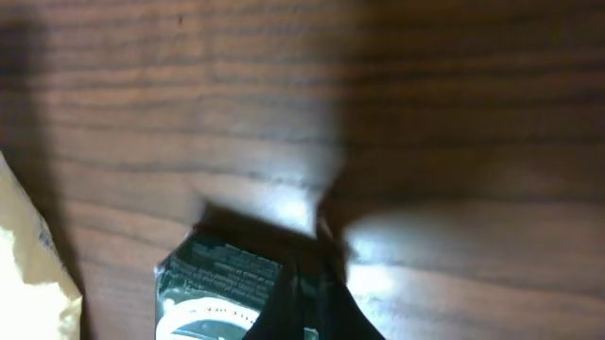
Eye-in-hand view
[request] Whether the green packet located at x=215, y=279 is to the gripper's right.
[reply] no
